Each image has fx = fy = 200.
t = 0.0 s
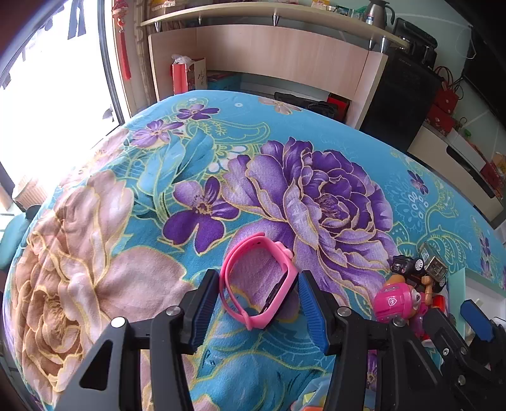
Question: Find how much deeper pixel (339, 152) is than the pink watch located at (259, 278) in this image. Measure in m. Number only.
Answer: 0.095

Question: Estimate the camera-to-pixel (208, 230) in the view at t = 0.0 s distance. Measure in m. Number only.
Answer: 0.155

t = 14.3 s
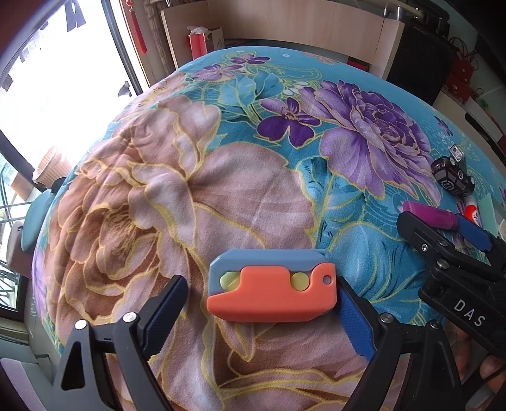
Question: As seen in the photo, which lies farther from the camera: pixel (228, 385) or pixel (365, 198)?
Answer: pixel (365, 198)

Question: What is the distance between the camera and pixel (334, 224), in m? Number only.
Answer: 0.126

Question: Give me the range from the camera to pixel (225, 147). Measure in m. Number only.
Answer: 0.150

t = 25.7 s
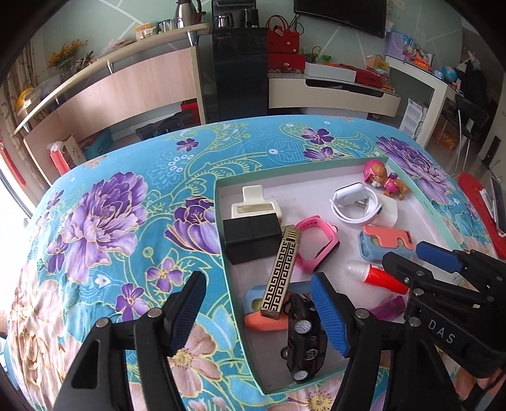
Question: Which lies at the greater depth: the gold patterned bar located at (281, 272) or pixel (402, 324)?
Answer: gold patterned bar located at (281, 272)

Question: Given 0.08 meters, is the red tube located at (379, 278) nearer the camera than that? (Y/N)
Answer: N

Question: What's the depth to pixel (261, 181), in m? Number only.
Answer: 0.248

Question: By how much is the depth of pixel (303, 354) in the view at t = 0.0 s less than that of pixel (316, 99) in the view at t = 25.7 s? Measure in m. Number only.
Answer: 1.050

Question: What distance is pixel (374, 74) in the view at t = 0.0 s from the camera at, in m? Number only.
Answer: 0.529

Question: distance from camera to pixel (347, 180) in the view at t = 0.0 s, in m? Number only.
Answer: 0.206

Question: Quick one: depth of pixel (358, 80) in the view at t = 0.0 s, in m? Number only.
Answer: 0.841

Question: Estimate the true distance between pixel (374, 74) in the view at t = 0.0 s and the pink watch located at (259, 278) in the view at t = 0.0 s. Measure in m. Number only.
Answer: 0.919

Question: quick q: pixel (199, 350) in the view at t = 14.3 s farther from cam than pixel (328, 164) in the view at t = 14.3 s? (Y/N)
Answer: N

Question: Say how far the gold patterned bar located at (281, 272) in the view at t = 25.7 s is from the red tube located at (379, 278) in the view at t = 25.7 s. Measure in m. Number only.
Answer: 0.104

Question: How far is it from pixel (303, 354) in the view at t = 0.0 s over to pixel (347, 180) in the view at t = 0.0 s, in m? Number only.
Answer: 0.186

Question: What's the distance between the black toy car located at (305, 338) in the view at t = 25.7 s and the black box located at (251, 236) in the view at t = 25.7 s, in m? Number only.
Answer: 0.093

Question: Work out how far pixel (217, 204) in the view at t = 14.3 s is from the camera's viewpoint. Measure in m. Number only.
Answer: 0.130

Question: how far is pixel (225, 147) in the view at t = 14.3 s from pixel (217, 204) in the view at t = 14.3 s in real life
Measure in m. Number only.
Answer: 0.054

